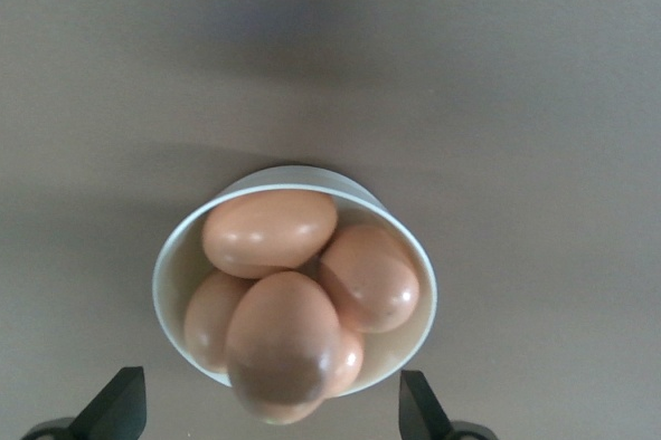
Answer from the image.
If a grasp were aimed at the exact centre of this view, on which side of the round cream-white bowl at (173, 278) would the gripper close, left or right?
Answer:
Right
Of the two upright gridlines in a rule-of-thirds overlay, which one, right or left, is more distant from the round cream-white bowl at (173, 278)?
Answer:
Right
